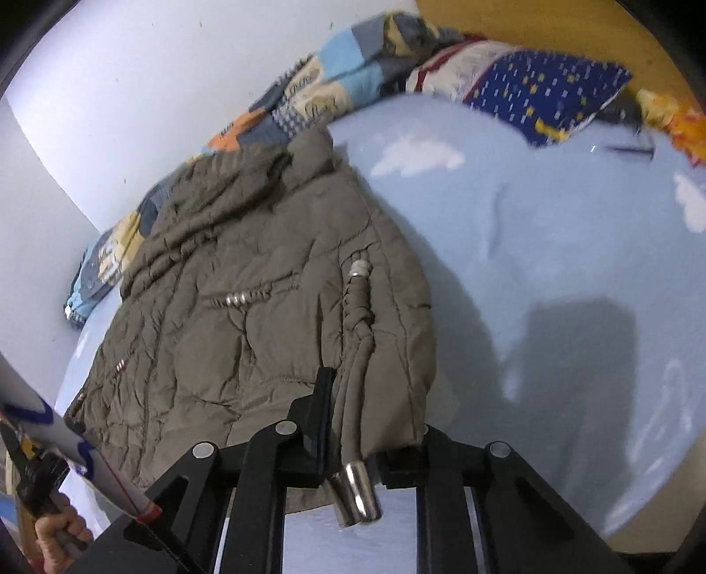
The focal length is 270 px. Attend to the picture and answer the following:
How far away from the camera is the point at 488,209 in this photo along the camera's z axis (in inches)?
7.94

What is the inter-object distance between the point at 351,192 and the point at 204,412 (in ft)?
0.738

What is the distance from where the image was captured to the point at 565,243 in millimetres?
152

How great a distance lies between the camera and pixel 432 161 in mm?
283

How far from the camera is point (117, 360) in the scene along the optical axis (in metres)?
0.278

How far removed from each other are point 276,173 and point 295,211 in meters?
0.098

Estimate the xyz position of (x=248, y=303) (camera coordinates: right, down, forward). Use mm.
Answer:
(-80, -1, 210)

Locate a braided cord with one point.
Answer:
[360, 318]

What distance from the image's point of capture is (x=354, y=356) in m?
0.106

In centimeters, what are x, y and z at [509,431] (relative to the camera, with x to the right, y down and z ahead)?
(8.2, 6.5, 11.0)

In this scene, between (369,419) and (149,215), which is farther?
(149,215)

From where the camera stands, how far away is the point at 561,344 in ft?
0.393

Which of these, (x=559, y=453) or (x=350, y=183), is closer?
(x=559, y=453)

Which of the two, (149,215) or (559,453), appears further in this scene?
(149,215)

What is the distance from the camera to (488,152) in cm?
25.7

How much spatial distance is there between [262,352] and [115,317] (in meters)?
0.432

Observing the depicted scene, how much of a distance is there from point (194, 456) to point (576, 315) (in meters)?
0.198

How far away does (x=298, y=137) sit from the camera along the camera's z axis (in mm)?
383
